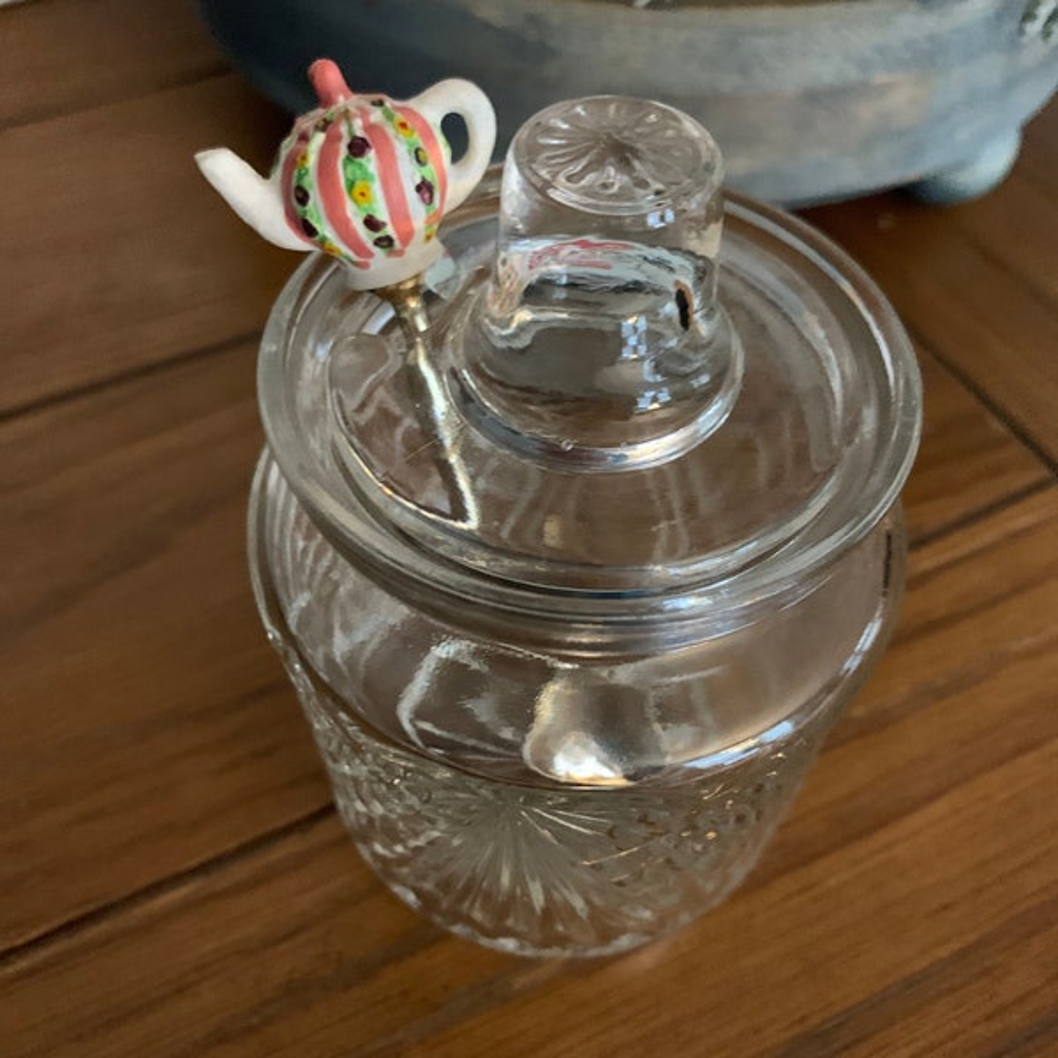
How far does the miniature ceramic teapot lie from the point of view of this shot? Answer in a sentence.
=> The z-distance from the camera to the miniature ceramic teapot is 22.5 centimeters.
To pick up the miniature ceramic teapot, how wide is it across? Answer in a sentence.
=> Side to side, the width of the miniature ceramic teapot is about 3.0 centimeters.
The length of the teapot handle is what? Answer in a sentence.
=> End to end, the teapot handle spans about 1.4 centimeters.
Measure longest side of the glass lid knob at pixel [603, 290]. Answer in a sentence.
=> Physically, the glass lid knob at pixel [603, 290] is about 4.6 centimeters in length.
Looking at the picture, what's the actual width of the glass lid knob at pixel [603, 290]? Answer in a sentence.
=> The glass lid knob at pixel [603, 290] measures 2.9 centimeters across.
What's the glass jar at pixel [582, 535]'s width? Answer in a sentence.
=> Width-wise, the glass jar at pixel [582, 535] comes in at 8.7 centimeters.
